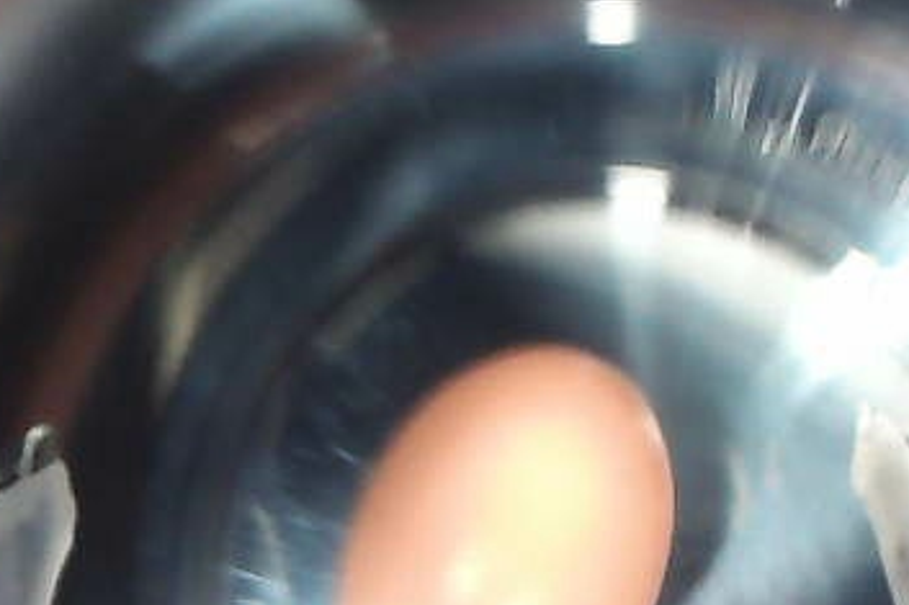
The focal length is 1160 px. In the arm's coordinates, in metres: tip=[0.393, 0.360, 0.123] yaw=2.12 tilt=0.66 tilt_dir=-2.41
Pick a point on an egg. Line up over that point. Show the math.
Egg: at (508, 552)
Where the gripper would land: (494, 474)
Offset right in the picture: about 0.002 m
Offset up in the picture: about -0.010 m
Picture right, in the arm's axes = (cos(yaw), sin(yaw)) = (cos(2.12), sin(2.12)) = (-0.522, 0.853)
Picture up, in the arm's axes = (-sin(yaw), cos(yaw)) = (-0.853, -0.522)
Move = offset right * picture right + offset up * picture up = 0.002 * (-0.522, 0.853) + (-0.010) * (-0.853, -0.522) = (0.007, 0.007) m
Target = tip + move = (0.393, 0.360) + (0.007, 0.007) = (0.400, 0.367) m
Distance to move = sqrt(0.007^2 + 0.007^2) = 0.010 m
Lined up before moving (within 0.02 m)? 0.010 < 0.02, so yes
